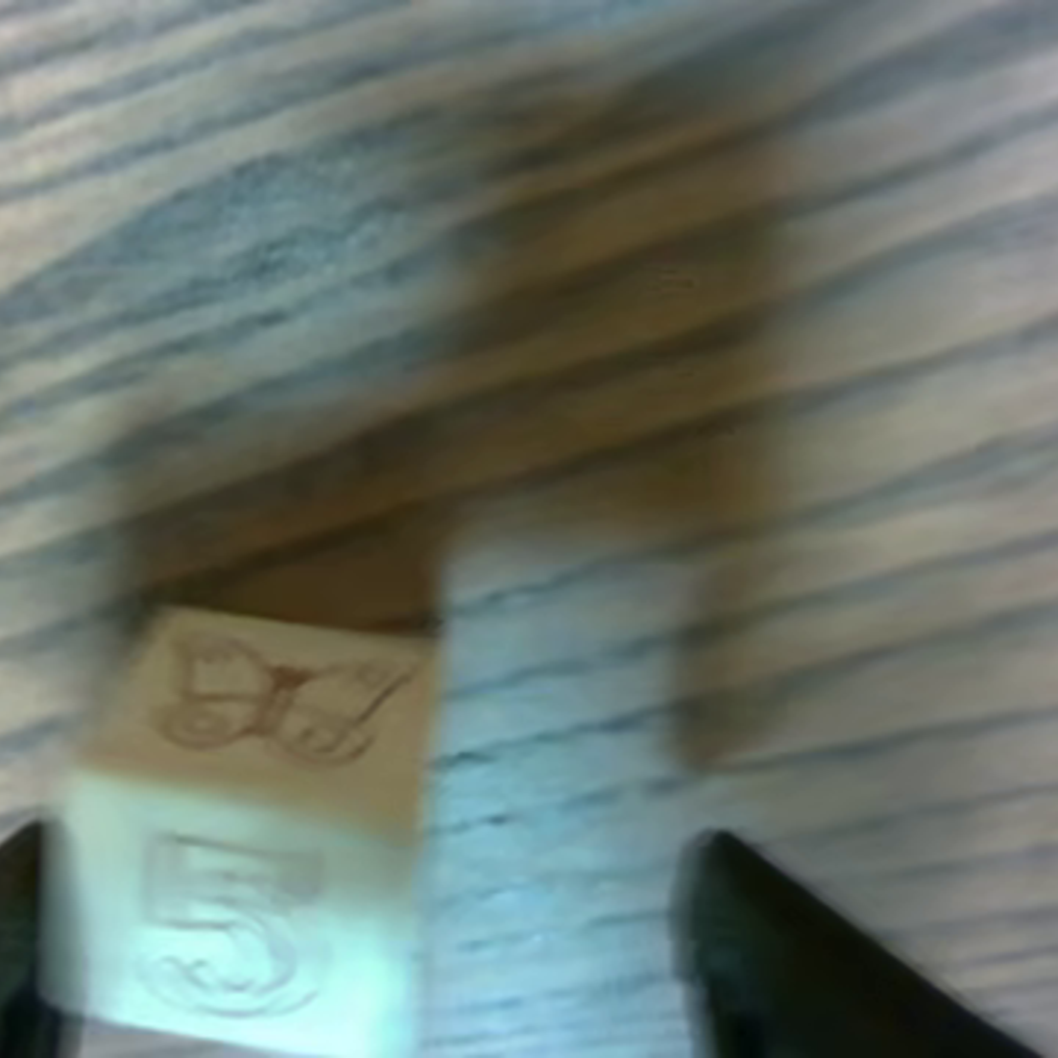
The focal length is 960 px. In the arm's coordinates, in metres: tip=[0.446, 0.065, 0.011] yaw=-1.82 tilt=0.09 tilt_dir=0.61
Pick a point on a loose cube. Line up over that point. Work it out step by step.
Loose cube: at (251, 839)
Going straight down, the gripper lands at: (401, 875)
Error right in the picture ≈ -0.012 m
Error up in the picture ≈ 0.014 m
Picture right, in the arm's axes = (cos(yaw), sin(yaw)) = (cos(-1.82), sin(-1.82)) = (-0.247, -0.969)
Picture up, in the arm's axes = (-sin(yaw), cos(yaw)) = (0.969, -0.247)
Move = error right * picture right + error up * picture up = -0.012 * (-0.247, -0.969) + 0.014 * (0.969, -0.247) = (0.017, 0.008) m
Goal = tip + move = (0.446, 0.065) + (0.017, 0.008) = (0.463, 0.073) m
Distance to move = sqrt(0.017^2 + 0.008^2) = 0.019 m
Lined up before moving (within 0.02 m)? 0.019 < 0.02, so yes
